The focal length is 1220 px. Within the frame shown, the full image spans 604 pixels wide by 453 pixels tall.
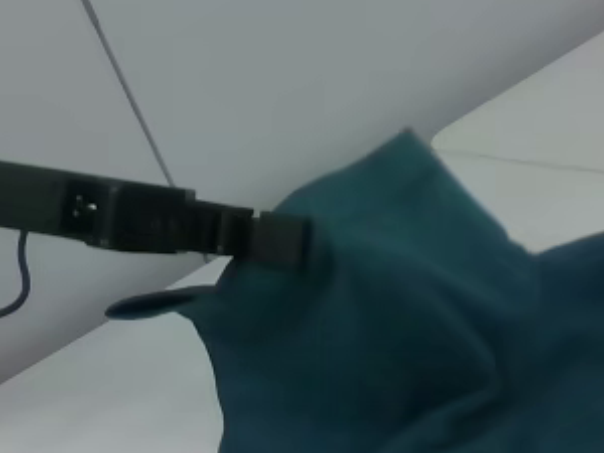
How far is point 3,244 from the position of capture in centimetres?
84.0

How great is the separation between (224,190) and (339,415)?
0.404 m

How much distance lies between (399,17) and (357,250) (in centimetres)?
46.1

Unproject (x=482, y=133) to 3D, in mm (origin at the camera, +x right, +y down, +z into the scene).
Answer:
(125, -65, 867)

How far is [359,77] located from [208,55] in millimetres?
122

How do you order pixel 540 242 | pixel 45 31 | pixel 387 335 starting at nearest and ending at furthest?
pixel 387 335 < pixel 540 242 < pixel 45 31

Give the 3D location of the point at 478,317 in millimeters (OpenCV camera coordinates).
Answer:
(72, 37, 513)

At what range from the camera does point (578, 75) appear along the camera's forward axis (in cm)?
89.4

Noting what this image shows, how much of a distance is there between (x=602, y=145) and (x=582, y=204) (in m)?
0.078

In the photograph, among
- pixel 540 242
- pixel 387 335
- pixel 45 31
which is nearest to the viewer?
pixel 387 335

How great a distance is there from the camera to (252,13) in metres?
0.883

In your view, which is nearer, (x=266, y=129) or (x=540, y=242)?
(x=540, y=242)

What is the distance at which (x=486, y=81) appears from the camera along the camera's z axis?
0.969 m

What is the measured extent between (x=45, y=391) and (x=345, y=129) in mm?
309

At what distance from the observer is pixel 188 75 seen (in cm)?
87.3

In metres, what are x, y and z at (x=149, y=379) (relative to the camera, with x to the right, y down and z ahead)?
(-0.090, 0.090, 0.718)

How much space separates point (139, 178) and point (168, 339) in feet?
0.501

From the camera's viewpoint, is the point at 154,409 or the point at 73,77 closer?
the point at 154,409

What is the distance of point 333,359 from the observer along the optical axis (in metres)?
0.515

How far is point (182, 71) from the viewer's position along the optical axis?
87.0 cm

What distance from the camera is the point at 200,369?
27.72 inches

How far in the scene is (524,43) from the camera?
0.977 metres
